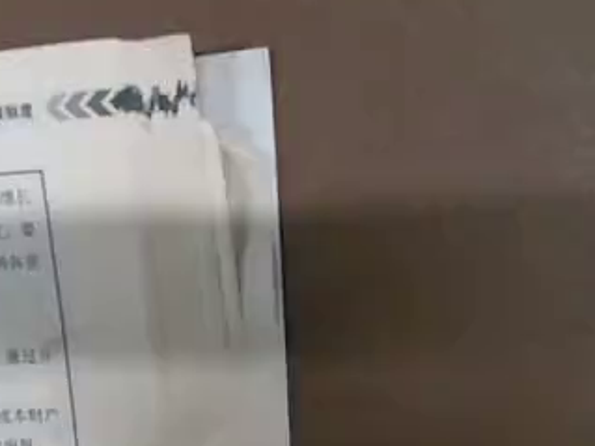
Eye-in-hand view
Which has the lower depth value, point (584, 433) or point (62, 10)?
point (584, 433)
How far is point (584, 433) away from point (62, 10) in inches? Just the number.
5.4
Is the camera more than 8.7 in away from point (426, 40)? (Y/N)
N
How far do you reckon point (459, 213) is from point (385, 90) in inches? Just the number.
1.1
Where along the depth axis is point (385, 90), counting from the camera in inches? Just the number.
5.6
If I'm looking through this camera, how far away is point (81, 131) in inches? Just the number.
5.7
Estimate how far from the lens point (452, 292) is. I need it in inches. Just the number.
5.6
For this image, determine the depth of point (459, 213). I need it in inches. Just the number.
5.5
